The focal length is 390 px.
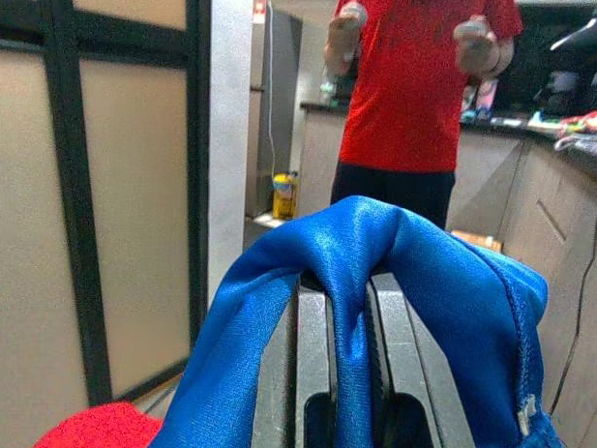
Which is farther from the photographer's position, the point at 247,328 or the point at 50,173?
the point at 50,173

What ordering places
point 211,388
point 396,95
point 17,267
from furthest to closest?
point 396,95 → point 17,267 → point 211,388

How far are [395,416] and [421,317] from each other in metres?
0.04

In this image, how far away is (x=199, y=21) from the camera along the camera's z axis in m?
0.94

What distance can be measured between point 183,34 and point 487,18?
28.78 inches

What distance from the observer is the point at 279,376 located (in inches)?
2.87

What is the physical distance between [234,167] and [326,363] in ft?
3.78

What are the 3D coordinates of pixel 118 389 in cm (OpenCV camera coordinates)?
(-46.9, 43.1, 102.3)

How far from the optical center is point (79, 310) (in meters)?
0.88

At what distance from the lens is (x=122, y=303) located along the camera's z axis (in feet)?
3.17

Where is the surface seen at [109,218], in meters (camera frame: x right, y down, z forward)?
(-0.425, -0.013, 0.883)

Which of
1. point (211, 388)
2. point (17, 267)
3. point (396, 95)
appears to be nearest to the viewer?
point (211, 388)

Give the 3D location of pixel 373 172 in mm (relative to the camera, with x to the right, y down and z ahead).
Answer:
(211, -143, 1095)

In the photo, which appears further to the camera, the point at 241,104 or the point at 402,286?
the point at 241,104

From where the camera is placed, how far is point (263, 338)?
0.09 m

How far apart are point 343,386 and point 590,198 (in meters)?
1.04

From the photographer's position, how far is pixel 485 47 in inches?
35.00

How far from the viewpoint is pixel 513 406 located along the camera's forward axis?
9.7 centimetres

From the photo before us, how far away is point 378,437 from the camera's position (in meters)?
0.07

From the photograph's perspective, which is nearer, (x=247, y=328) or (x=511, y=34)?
(x=247, y=328)

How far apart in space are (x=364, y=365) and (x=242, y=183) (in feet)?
3.91

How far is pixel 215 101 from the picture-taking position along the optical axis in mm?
1054
